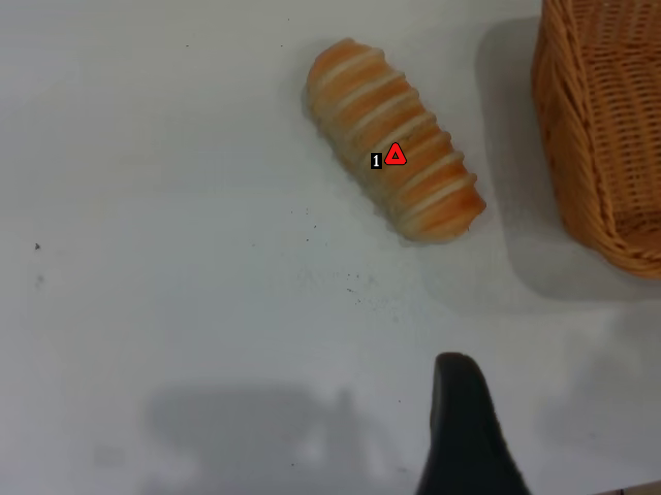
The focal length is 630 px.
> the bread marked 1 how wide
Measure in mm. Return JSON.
{"answer_mm": 64}
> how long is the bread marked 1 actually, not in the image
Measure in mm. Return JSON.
{"answer_mm": 145}
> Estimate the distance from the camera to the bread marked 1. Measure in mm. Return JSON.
{"answer_mm": 386}
